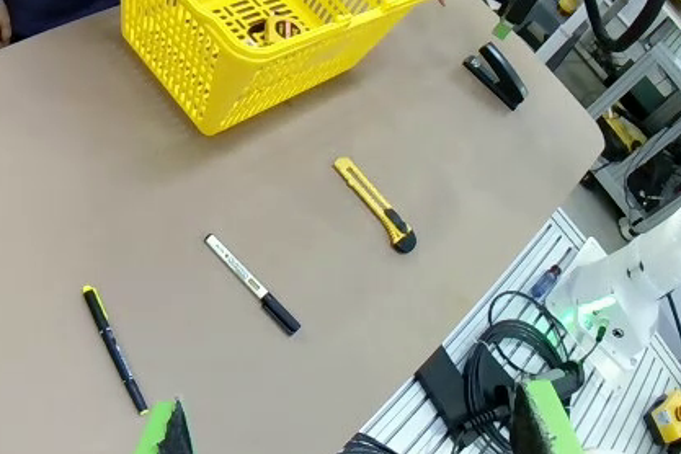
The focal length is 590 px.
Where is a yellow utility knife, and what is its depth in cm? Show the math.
Location: (404, 240)
Edge pixels: (342, 157), (411, 250)
Apparent size = sqrt((411 - 342)^2 + (250 - 157)^2) = 116 px
Real size: about 14.5 cm
Distance from the camera = focal length * real size / apparent size = 590 * 14.5 / 116 = 73.8 cm
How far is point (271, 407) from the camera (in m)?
0.564
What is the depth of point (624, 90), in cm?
205.3
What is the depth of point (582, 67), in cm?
290.6
